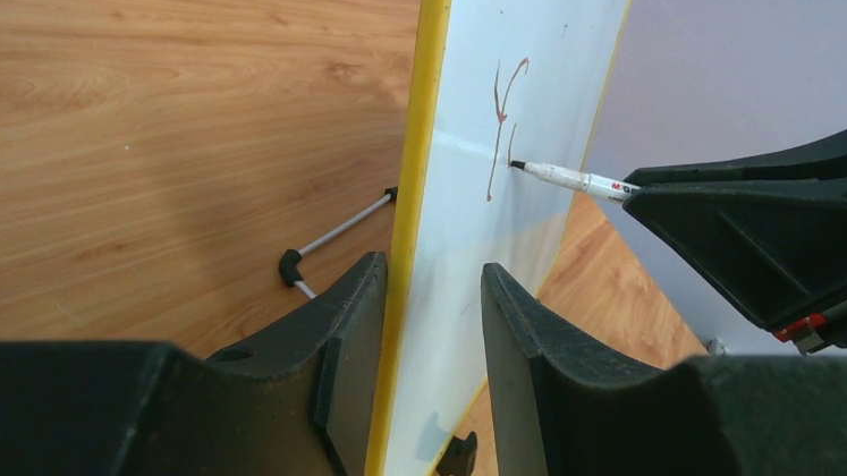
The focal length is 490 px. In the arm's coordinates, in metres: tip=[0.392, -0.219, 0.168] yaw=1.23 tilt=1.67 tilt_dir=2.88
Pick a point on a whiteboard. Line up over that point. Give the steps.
Whiteboard: at (522, 53)
Where the gripper would land: (430, 270)
Error right in the image: about 0.001 m
Error up in the image: about 0.068 m
Image right, in the arm's axes = (cos(yaw), sin(yaw)) = (cos(1.23), sin(1.23)) = (0.334, 0.942)
Image up, in the arm's axes = (-sin(yaw), cos(yaw)) = (-0.942, 0.334)
Move = error right * image right + error up * image up = 0.001 * (0.334, 0.942) + 0.068 * (-0.942, 0.334) = (-0.064, 0.024) m
Goal = tip + move = (0.392, -0.219) + (-0.064, 0.024) = (0.328, -0.195) m
Length of the move = sqrt((-0.064)^2 + 0.024^2) = 0.068 m
Already lined up (within 0.02 m)? 0.068 >= 0.02, so no
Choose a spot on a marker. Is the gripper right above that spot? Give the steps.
Marker: at (602, 187)
Where the gripper would land: (430, 270)
Error right in the image: about 0.071 m
Error up in the image: about 0.066 m
Image right, in the arm's axes = (cos(yaw), sin(yaw)) = (cos(1.23), sin(1.23)) = (0.334, 0.942)
Image up, in the arm's axes = (-sin(yaw), cos(yaw)) = (-0.942, 0.334)
Move = error right * image right + error up * image up = 0.071 * (0.334, 0.942) + 0.066 * (-0.942, 0.334) = (-0.038, 0.089) m
Goal = tip + move = (0.392, -0.219) + (-0.038, 0.089) = (0.354, -0.130) m
Length of the move = sqrt((-0.038)^2 + 0.089^2) = 0.097 m
Lined up (within 0.02 m)? 0.097 >= 0.02, so no
